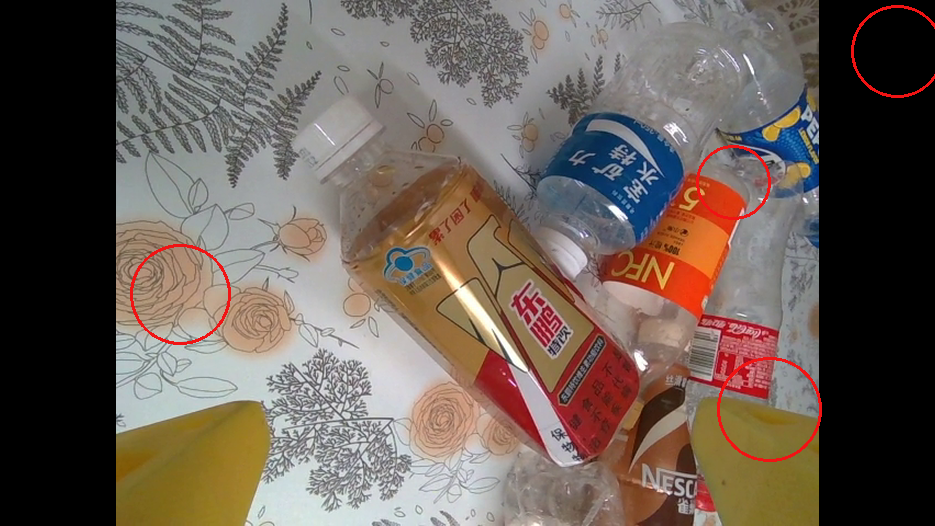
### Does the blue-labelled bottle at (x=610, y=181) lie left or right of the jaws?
Right

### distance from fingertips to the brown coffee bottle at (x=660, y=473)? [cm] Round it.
20 cm

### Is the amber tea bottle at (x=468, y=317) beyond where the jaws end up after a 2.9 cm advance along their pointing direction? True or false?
True

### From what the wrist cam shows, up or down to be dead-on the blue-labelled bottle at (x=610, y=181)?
Up

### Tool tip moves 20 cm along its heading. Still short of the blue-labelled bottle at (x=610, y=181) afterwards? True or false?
False

